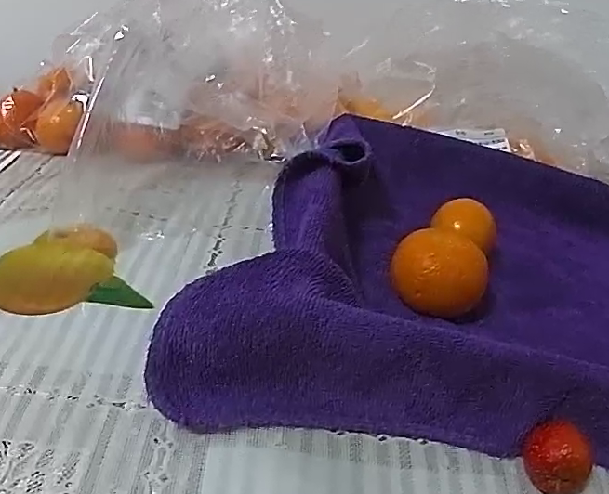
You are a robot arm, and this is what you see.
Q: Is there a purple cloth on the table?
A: Yes, a purple cloth is spread out on the table.
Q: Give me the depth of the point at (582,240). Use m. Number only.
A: 0.329
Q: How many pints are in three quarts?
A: Six pints
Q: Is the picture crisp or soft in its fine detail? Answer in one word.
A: Soft
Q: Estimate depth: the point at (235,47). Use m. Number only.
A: 0.334
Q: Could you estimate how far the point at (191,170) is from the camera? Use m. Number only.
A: 0.321
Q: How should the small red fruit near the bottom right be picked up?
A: Grip it gently around its sides so it doesn't get bruised or roll away.
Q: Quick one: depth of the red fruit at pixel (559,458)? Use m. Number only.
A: 0.152
